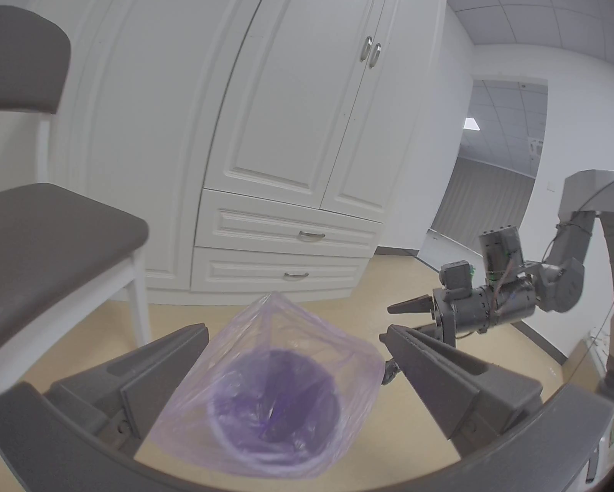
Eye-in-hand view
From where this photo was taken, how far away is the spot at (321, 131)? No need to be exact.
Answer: 57 centimetres
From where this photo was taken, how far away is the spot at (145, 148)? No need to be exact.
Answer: 37 centimetres
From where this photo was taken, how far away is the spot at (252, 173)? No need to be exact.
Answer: 54 centimetres
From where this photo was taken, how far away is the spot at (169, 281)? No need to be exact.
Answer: 57 centimetres
